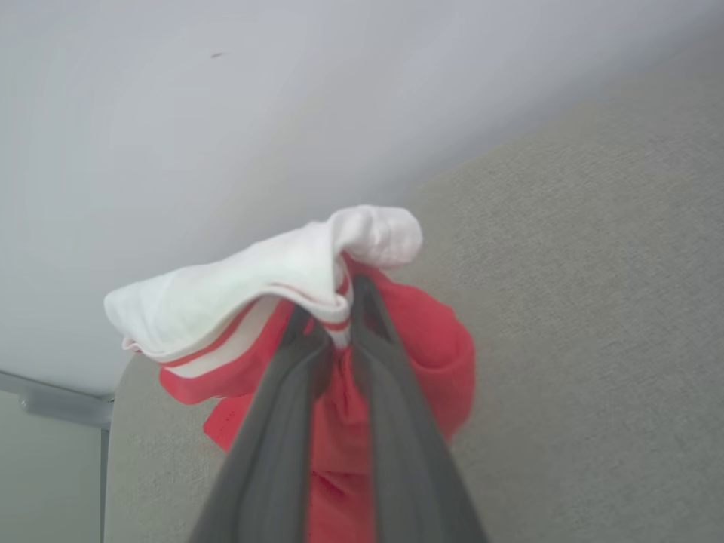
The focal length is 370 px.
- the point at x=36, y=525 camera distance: 0.55 m.
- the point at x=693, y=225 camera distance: 0.27 m.
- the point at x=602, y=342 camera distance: 0.25 m.
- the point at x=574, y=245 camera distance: 0.29 m.
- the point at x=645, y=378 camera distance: 0.23 m.
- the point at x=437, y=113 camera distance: 0.47 m.
